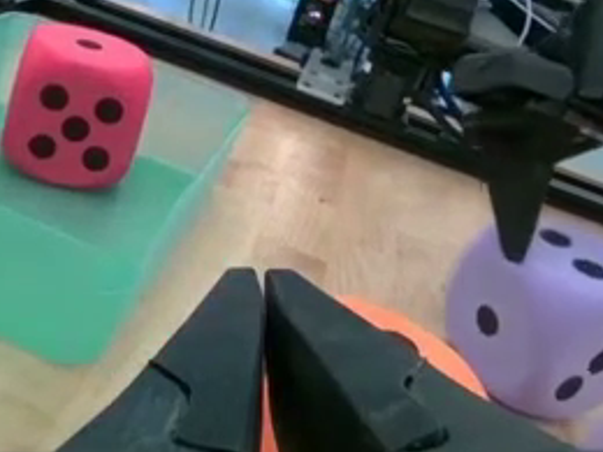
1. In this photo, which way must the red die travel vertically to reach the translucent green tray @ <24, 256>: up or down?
down
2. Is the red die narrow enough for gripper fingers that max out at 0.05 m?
No.
